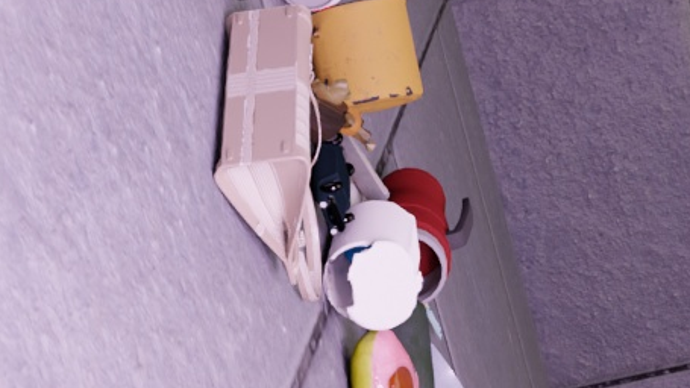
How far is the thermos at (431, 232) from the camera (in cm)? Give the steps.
Opposite edges: (396, 169), (436, 296)
Real span across the view ≈ 13.1 cm
Span in the image = sqrt((436 - 396)^2 + (296 - 169)^2) = 133 px
Focal length ≈ 1390 px
Distance from the camera = focal length * real span / span in the image = 1390 * 13.1 / 133 = 136.9 cm
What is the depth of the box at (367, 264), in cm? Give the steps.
Opposite edges: (373, 199), (373, 330)
Real span across the view ≈ 10.8 cm
Span in the image = 330 - 199 = 131 px
Distance from the camera = focal length * real span / span in the image = 1390 * 10.8 / 131 = 114.6 cm
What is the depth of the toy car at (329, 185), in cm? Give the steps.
Opposite edges: (336, 138), (332, 234)
Real span across the view ≈ 8.1 cm
Span in the image = sqrt((336 - 332)^2 + (234 - 138)^2) = 96 px
Distance from the camera = focal length * real span / span in the image = 1390 * 8.1 / 96 = 117.3 cm
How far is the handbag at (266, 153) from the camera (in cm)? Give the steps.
Opposite edges: (294, 6), (303, 299)
Real span across the view ≈ 21.3 cm
Span in the image = sqrt((303 - 294)^2 + (299 - 6)^2) = 293 px
Distance from the camera = focal length * real span / span in the image = 1390 * 21.3 / 293 = 101.0 cm
